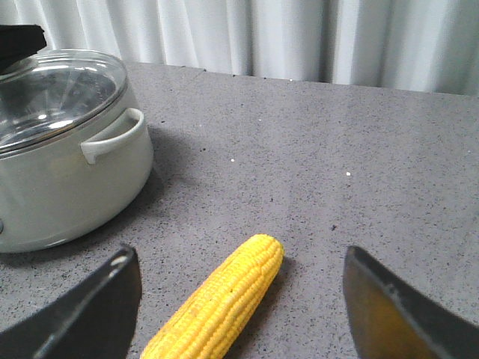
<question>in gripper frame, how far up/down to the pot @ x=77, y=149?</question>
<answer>3.0 centimeters down.</answer>
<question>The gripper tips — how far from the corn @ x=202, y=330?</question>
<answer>17.6 centimeters.</answer>
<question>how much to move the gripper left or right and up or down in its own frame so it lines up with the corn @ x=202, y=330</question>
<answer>2.8 centimeters left, then 13.2 centimeters down.</answer>
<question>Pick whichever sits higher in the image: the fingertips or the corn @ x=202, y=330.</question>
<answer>The fingertips.</answer>
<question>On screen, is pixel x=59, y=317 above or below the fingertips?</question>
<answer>Below.</answer>
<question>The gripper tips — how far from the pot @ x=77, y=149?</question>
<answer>28.0 centimeters.</answer>
